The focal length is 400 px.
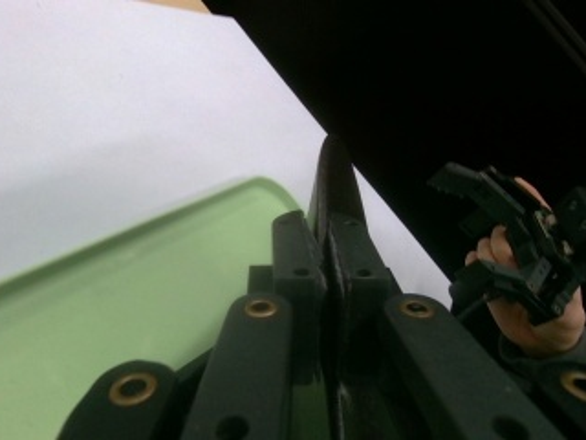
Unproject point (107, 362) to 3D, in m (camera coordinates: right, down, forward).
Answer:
(-0.091, 0.069, 0.189)

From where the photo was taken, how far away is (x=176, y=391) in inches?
2.23

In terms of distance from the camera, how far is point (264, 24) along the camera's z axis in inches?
47.32

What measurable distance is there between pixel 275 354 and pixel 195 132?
0.317m

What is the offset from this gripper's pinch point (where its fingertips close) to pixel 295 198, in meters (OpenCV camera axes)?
(-0.002, -0.029, 0.291)

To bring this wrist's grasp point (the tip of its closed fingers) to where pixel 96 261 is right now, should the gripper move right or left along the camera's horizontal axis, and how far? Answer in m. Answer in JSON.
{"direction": "left", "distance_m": 0.112}

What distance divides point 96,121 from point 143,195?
2.54 inches

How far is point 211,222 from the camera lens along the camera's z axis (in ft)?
0.971

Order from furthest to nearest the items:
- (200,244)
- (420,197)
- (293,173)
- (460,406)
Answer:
(420,197) → (293,173) → (200,244) → (460,406)

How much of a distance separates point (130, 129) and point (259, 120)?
0.578 feet

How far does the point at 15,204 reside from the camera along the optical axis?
0.203m

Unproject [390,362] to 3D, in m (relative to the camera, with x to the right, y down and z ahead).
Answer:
(0.018, 0.026, 0.072)

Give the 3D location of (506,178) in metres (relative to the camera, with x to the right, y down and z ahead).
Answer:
(0.184, -0.036, 0.350)

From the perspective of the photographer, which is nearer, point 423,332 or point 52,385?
point 423,332

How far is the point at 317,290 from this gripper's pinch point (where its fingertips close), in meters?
0.035

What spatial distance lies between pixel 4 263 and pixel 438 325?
201mm

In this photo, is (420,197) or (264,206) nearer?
(264,206)

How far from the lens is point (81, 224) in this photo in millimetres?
224

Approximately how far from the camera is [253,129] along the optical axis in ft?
1.394

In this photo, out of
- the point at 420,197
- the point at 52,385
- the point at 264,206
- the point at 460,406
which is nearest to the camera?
the point at 460,406

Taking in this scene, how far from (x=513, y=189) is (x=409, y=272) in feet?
0.577

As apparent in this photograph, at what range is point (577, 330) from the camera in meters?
0.337

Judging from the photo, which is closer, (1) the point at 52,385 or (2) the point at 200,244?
(1) the point at 52,385

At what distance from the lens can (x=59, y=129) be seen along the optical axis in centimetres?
24.9

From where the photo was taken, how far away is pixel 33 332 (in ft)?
0.568

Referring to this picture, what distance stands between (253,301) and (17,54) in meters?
0.288

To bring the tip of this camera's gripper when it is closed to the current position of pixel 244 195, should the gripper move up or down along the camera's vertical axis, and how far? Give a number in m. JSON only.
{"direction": "up", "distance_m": 0.029}
